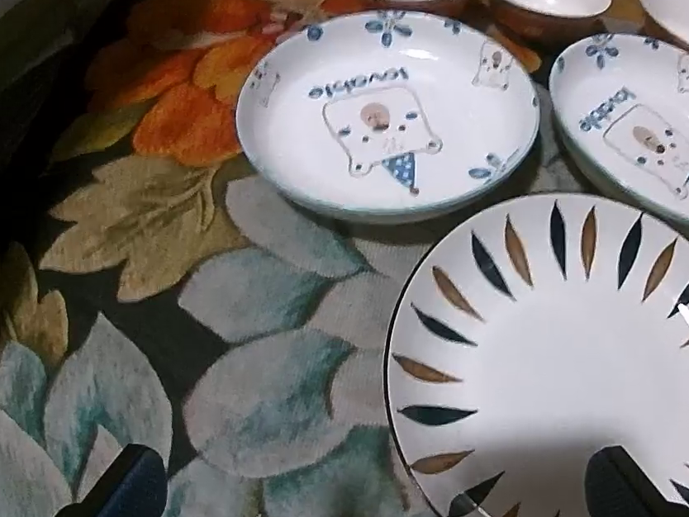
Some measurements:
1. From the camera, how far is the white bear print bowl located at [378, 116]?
Around 12.6 inches.
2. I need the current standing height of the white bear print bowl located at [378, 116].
Its top is 1.5 inches up.
